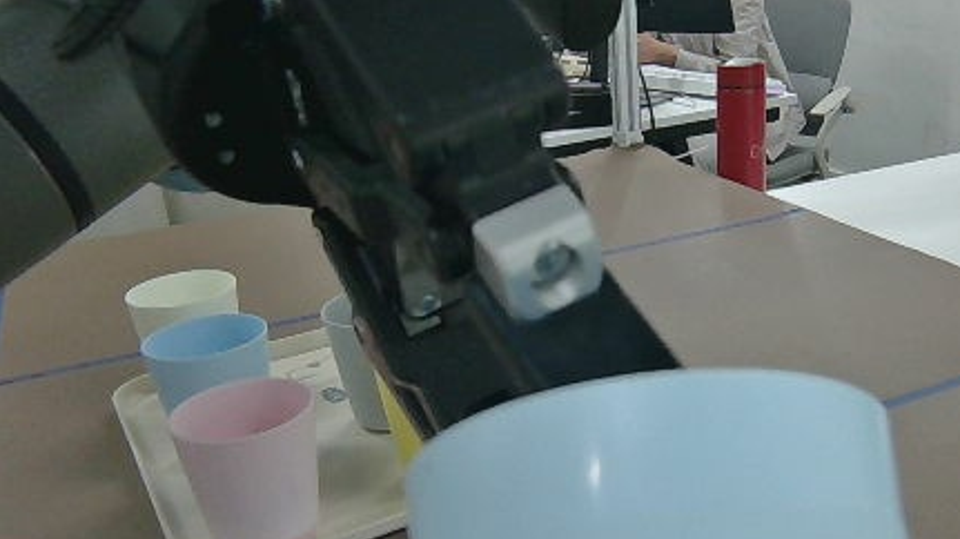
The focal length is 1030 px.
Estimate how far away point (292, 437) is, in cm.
54.9
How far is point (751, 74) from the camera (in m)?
1.314
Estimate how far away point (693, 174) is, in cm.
128.7
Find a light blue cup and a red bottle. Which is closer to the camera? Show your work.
Light blue cup: pixel (197, 355), depth ~ 68.6 cm
Red bottle: pixel (738, 76), depth ~ 131.7 cm
Comparison: 68.6 < 131.7
Closer: light blue cup
